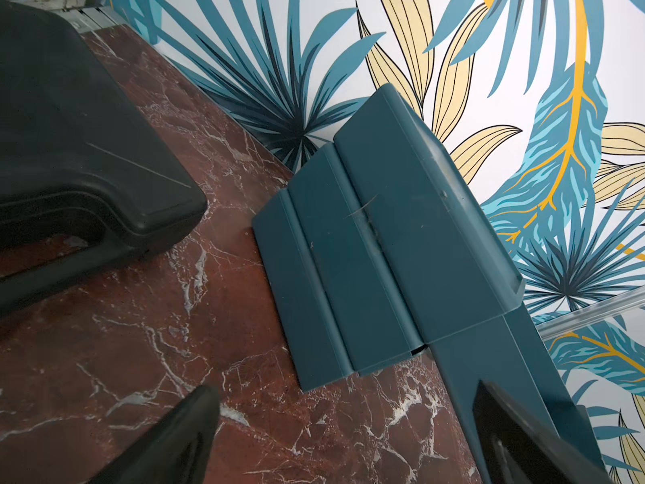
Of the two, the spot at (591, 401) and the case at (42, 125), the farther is the spot at (591, 401).
